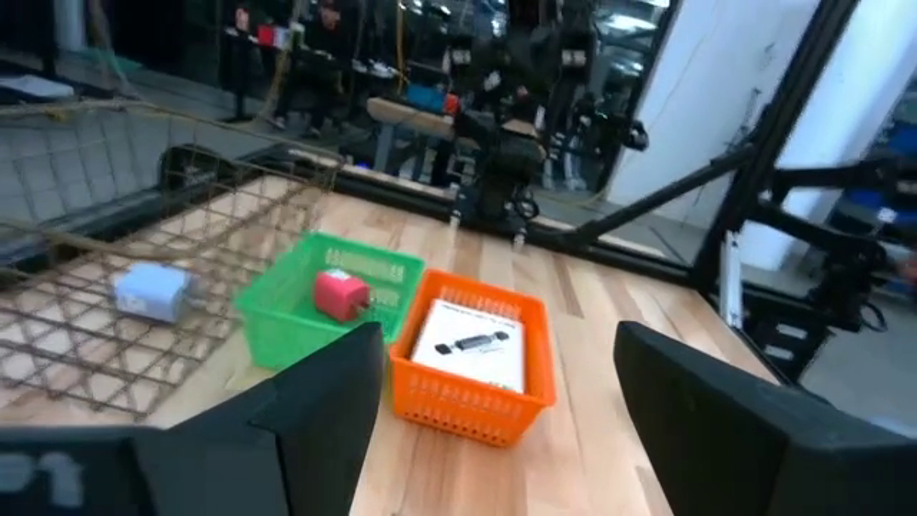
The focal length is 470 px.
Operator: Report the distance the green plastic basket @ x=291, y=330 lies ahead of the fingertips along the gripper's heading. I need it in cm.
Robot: 18.3 cm
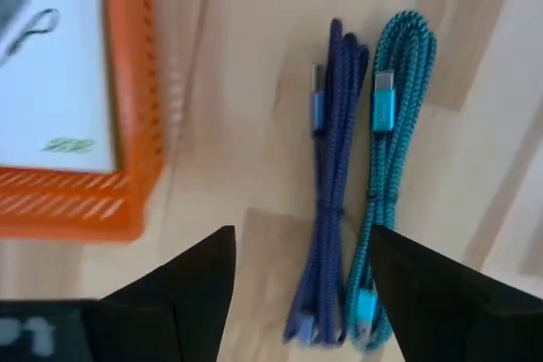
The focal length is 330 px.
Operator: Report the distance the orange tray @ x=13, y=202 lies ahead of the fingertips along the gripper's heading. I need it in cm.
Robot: 3.9 cm
